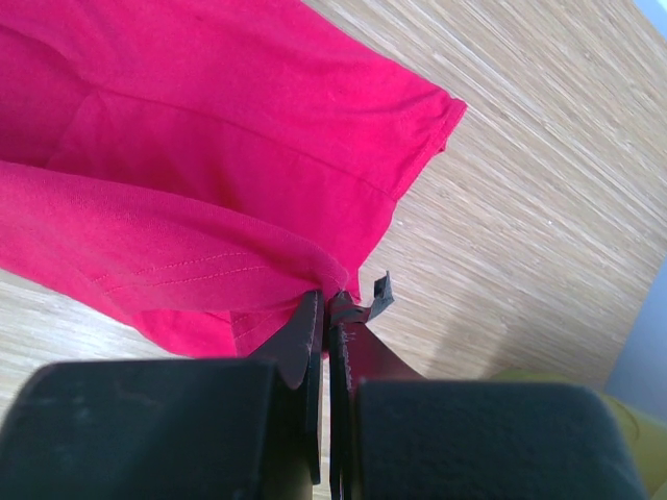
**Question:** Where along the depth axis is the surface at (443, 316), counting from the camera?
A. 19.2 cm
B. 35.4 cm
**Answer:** B

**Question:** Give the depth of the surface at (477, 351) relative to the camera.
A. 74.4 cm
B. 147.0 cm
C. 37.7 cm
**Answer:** C

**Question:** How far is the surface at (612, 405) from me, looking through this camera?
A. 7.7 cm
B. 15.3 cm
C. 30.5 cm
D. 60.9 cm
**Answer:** C

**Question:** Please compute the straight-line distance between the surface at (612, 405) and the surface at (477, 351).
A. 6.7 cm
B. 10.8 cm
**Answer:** B

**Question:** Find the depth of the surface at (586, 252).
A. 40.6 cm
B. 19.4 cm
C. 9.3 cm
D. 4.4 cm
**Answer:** A

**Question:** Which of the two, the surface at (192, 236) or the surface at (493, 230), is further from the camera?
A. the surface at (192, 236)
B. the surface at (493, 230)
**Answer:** B

